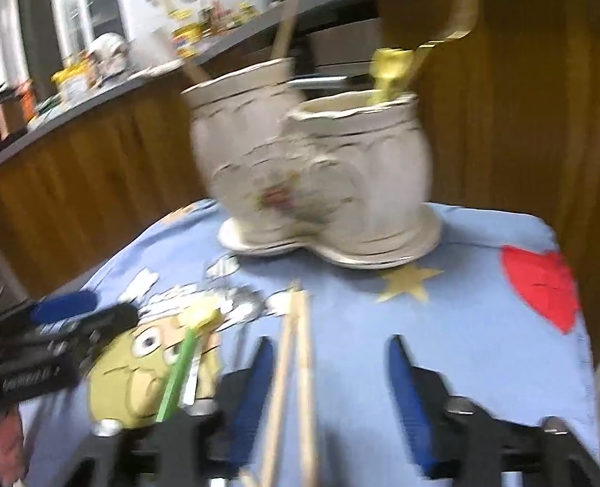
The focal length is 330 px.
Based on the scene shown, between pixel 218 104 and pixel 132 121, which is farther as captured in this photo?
pixel 132 121

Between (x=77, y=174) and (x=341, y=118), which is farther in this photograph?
(x=77, y=174)

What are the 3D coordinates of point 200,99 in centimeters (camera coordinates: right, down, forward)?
(-6.9, -9.9, 20.0)

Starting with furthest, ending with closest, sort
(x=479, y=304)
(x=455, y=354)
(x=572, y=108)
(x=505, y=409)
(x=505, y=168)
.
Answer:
(x=505, y=168)
(x=572, y=108)
(x=479, y=304)
(x=455, y=354)
(x=505, y=409)

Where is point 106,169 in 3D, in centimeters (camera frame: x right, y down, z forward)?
(-82.2, -32.2, 118.0)

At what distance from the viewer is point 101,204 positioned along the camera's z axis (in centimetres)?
122.3

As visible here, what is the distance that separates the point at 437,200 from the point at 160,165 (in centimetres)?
119.4

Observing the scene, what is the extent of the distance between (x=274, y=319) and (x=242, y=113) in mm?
138

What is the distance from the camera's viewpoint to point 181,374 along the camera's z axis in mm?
181

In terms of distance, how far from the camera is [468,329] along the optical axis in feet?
0.545

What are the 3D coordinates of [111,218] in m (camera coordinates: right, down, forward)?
(-0.838, -0.123, 1.272)

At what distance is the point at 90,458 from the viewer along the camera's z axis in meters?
0.049

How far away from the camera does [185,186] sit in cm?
140.1

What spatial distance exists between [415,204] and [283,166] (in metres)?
0.087

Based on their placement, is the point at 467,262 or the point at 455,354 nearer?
the point at 455,354

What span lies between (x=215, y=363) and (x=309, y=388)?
0.067m

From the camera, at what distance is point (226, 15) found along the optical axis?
133.5cm

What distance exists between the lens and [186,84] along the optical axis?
3.989 ft

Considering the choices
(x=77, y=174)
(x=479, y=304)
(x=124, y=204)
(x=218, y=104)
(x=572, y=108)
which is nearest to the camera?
(x=479, y=304)

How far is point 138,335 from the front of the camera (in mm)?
229

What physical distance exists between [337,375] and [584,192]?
0.332 metres

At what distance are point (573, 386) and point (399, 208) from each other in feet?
0.488

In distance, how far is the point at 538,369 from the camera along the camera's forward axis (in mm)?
129
